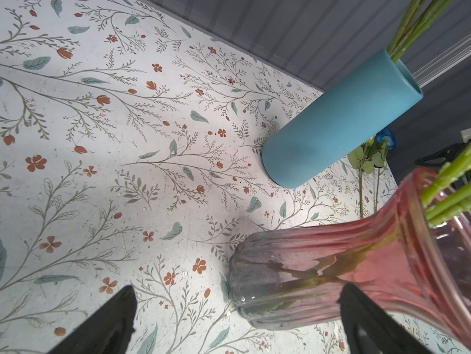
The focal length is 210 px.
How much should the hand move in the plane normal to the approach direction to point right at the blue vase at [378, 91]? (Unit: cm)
15.5 cm to the right; 6.4 cm up

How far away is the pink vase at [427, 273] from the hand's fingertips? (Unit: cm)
8.8 cm

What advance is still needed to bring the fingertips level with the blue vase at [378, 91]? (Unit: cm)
18.0 cm

